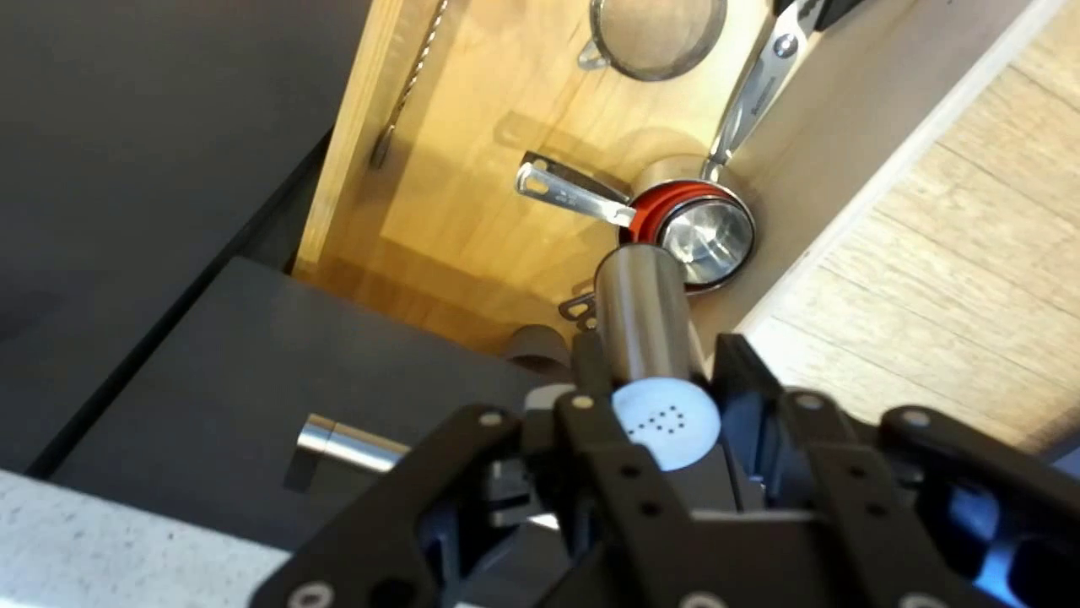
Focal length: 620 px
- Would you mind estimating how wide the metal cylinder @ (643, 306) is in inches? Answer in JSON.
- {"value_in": 1.1}
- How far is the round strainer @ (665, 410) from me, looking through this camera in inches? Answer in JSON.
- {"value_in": 6.3}
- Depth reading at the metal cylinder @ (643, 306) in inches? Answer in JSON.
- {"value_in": 6.9}
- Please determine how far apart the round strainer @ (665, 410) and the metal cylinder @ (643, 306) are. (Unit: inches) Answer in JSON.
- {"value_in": 1.2}
